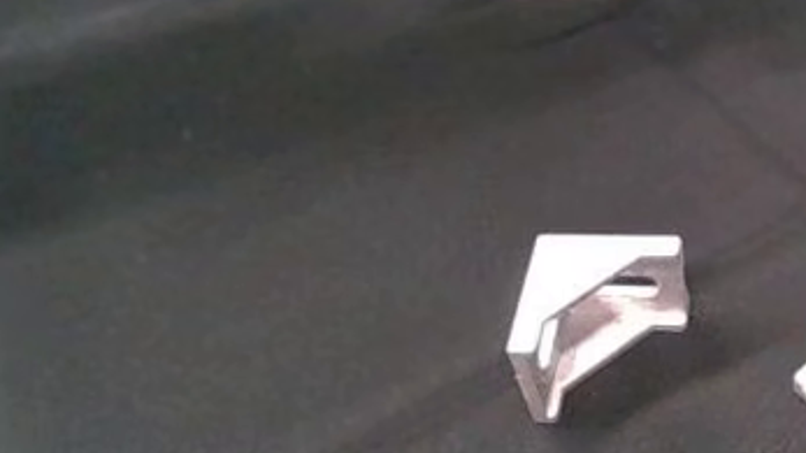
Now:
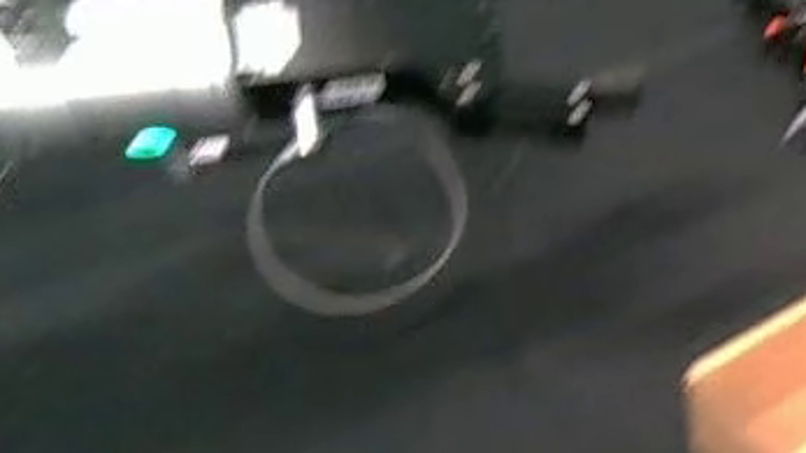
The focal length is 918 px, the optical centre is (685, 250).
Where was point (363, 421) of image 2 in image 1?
[532, 114]
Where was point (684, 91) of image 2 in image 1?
out of view
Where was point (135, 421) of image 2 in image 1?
[296, 103]
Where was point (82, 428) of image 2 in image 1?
[242, 107]
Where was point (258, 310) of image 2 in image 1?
[414, 5]
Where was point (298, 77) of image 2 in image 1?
out of view
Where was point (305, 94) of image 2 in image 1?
out of view
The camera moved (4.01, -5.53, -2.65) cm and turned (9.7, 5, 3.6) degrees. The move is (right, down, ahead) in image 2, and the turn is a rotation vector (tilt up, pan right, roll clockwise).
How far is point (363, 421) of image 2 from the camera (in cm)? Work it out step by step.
Same point in image 1: (532, 114)
Lens distortion: small
Corrected for the turn = (532, 114) rotated by (-9.7, -5, -3.6) degrees = (447, 282)
Shift in y = 282 − 421 = -139 px
Pixels from centre = 282 − 250 = 32 px
Depth = (focal length × move down − pixels from centre × move ahead) ÷ shift = (918 × (-5.53) − 32 × (-2.65)) ÷ (-139) = (-5076.54 − (-84.8)) ÷ (-139) = -4991.74 ÷ (-139) = 35.9 cm
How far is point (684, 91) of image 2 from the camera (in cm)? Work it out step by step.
Same point in image 1: out of view, so can't triangulate
Depth by eye ≈ 53.5 cm
